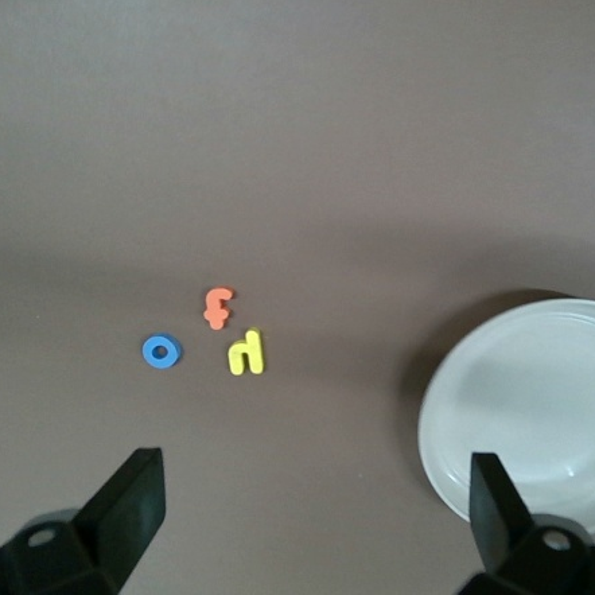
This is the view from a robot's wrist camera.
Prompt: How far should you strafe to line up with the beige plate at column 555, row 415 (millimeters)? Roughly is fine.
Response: 164 mm right

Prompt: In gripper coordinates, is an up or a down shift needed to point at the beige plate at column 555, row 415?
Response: down

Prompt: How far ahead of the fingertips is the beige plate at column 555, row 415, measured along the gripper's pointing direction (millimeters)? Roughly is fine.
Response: 221 mm

